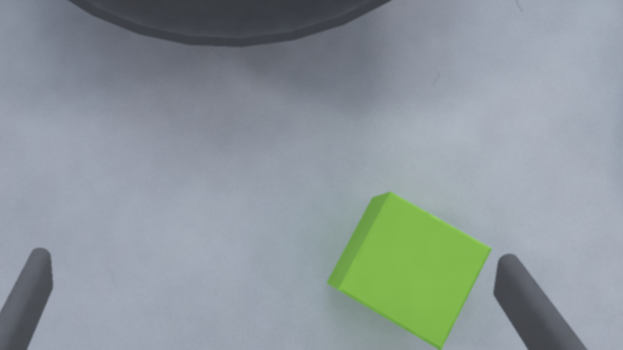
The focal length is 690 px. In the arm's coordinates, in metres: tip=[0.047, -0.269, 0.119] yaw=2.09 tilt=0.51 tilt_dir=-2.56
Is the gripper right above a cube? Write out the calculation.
Cube: pixel (409, 267)
Going straight down, the gripper lands at: (261, 255)
Gap right in the image ~ 0.047 m
Gap up in the image ~ -0.002 m
Image right, in the arm's axes = (cos(yaw), sin(yaw)) = (cos(2.09), sin(2.09)) = (-0.496, 0.868)
Image up, in the arm's axes = (-sin(yaw), cos(yaw)) = (-0.868, -0.496)
Move = gap right * image right + gap up * image up = 0.047 * (-0.496, 0.868) + (-0.002) * (-0.868, -0.496) = (-0.022, 0.042) m
Goal = tip + move = (0.047, -0.269) + (-0.022, 0.042) = (0.025, -0.227) m
Length of the move = sqrt((-0.022)**2 + 0.042**2) = 0.047 m
Lined up (within 0.02 m)? 0.047 >= 0.02, so no
